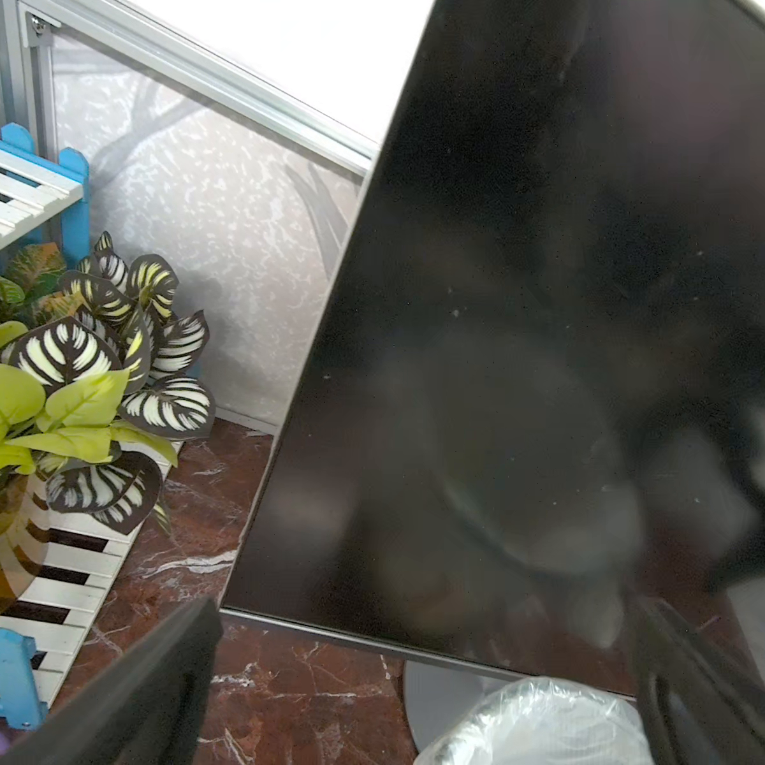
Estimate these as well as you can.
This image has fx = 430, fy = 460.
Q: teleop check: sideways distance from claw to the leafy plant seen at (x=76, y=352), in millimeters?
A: 199 millimetres to the left
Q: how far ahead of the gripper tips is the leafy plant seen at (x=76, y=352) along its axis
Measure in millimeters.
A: About 166 millimetres
